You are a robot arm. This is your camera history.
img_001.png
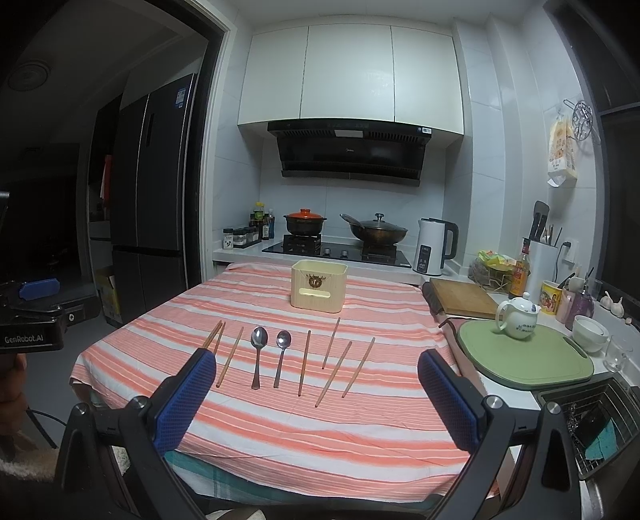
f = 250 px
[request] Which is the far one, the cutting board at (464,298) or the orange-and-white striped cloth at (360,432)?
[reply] The cutting board
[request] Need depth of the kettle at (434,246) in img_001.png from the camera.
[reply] 96.8 cm
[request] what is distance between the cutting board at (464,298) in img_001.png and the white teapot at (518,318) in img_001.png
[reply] 26.2 cm
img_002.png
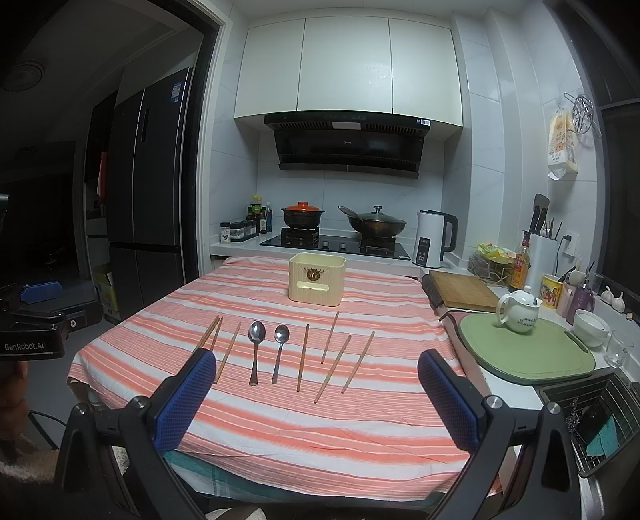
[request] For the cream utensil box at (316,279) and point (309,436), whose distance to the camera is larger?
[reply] The cream utensil box at (316,279)
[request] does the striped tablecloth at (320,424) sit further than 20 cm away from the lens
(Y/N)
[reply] Y
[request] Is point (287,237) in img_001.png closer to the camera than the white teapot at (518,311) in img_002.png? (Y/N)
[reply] N
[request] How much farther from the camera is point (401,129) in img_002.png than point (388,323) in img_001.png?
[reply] 40.7 cm
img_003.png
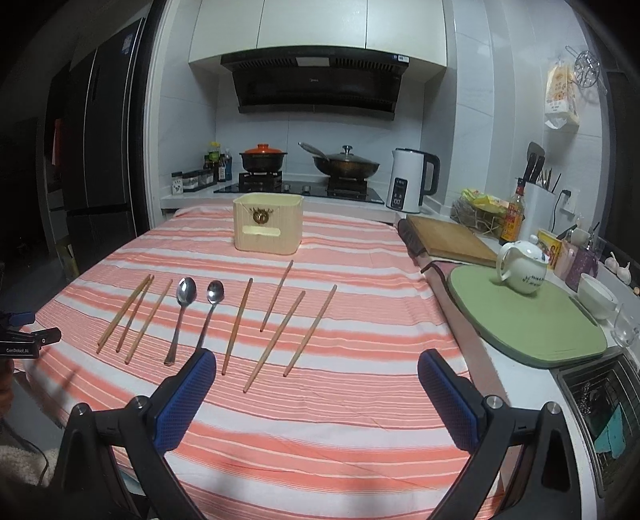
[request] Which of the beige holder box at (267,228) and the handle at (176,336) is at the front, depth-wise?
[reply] The handle
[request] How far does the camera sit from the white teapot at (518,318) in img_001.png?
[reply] 42.5 cm
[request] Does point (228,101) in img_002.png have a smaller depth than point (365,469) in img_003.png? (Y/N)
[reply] N
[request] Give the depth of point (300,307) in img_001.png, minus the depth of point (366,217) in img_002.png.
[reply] -43.8 cm
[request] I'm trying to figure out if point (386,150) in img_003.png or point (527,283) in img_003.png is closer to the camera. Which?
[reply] Point (527,283) in img_003.png
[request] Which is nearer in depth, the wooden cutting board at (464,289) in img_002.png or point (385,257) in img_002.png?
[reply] The wooden cutting board at (464,289) in img_002.png
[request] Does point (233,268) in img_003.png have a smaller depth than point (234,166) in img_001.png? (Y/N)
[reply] Y
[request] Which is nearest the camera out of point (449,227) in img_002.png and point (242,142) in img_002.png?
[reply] Point (449,227) in img_002.png
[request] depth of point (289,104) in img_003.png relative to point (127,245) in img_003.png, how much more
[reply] 51.0 cm
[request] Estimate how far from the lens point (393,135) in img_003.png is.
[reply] 122.0 cm
